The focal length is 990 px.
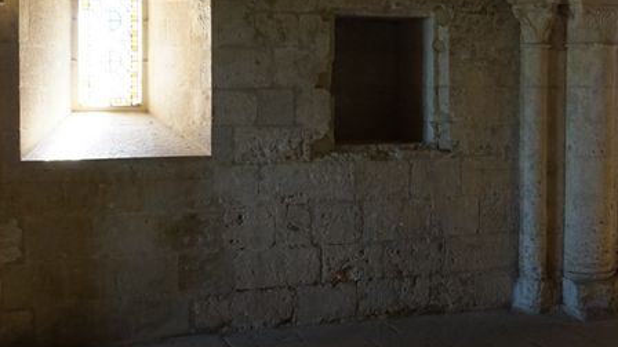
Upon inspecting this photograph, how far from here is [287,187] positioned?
6.52 meters

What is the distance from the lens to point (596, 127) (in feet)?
21.8

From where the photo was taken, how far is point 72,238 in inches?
244

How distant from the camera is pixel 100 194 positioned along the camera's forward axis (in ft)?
20.4

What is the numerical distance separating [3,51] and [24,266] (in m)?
1.25

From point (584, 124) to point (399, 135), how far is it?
1.36m

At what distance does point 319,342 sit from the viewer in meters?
6.22

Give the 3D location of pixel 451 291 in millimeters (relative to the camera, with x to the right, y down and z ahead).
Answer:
(988, 817, 6873)

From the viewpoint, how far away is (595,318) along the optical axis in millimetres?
6592

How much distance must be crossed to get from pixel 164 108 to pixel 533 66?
2522mm

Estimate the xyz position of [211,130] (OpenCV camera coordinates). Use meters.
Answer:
(-0.60, -0.28, 6.38)

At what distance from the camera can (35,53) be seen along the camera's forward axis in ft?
20.9

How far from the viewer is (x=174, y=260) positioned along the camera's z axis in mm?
6388

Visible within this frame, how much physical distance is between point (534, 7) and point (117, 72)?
9.41ft

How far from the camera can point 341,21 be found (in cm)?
711

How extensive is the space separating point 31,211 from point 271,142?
1.47 m

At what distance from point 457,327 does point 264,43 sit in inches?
87.5

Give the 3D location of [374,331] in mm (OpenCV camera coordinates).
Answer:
(425, 1007, 6428)
